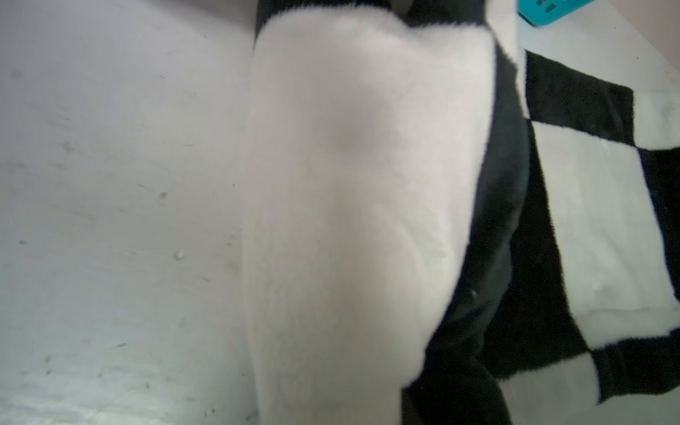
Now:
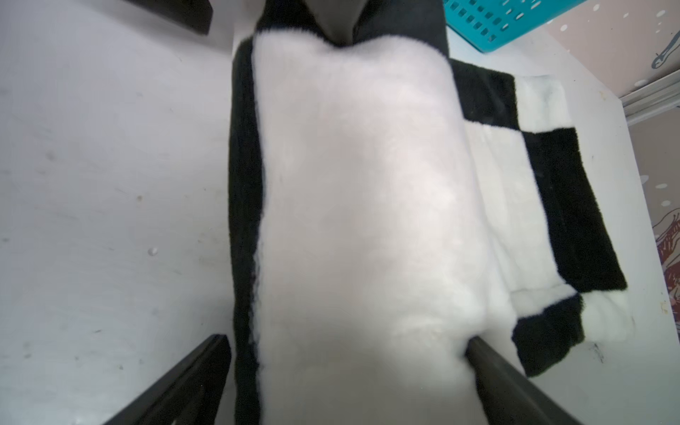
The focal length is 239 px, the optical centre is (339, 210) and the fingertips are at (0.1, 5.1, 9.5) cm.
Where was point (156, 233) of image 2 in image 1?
[182, 235]
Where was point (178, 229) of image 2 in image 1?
[205, 230]
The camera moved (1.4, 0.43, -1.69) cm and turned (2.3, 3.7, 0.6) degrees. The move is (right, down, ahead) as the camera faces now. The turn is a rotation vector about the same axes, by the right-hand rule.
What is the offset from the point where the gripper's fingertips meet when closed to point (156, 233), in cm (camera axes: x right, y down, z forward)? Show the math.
Match in image 1: (182, 235)
Lens distortion: small
With the camera's turn undone = (182, 235) rotated by (-2.3, -3.7, -0.6) degrees = (158, 248)
Parallax in y = 248 - 233 = 15 px
Pixels from centre = 248 - 210 = 38 px
Depth = (focal length * move down - pixels from centre * move ahead) / parallax = (239 * 0.43 - 38 * (-1.69)) / 15 = (102.77 - (-64.22)) / 15 = 166.99 / 15 = 11.1 cm
Right of the camera = (x - centre x) * depth / focal length = (156 - 339) * 11.1 / 239 = -8.5 cm
Down from the camera = (y - centre y) * depth / focal length = (233 - 210) * 11.1 / 239 = 1.1 cm
From the fingertips = (right, down, depth) - fingertips = (-8.5, 1.1, 11.1) - (0.1, 5.1, 9.5) = (-8.6, -4.0, 1.6) cm
Between the fingers? no
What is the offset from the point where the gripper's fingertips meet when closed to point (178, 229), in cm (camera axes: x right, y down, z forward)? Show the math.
Match in image 1: (205, 230)
Lens distortion: small
With the camera's turn undone = (205, 230) rotated by (-2.3, -3.7, -0.6) degrees = (184, 242)
Parallax in y = 242 - 229 = 13 px
Pixels from centre = 242 - 210 = 32 px
Depth = (focal length * move down - pixels from centre * move ahead) / parallax = (239 * 0.43 - 32 * (-1.69)) / 13 = (102.77 - (-54.08)) / 13 = 156.85 / 13 = 12.1 cm
Right of the camera = (x - centre x) * depth / focal length = (178 - 339) * 12.1 / 239 = -8.2 cm
Down from the camera = (y - centre y) * depth / focal length = (229 - 210) * 12.1 / 239 = 1.0 cm
From the fingertips = (right, down, depth) - fingertips = (-8.2, 1.0, 12.1) - (0.1, 5.1, 9.5) = (-8.3, -4.1, 2.6) cm
Between the fingers? no
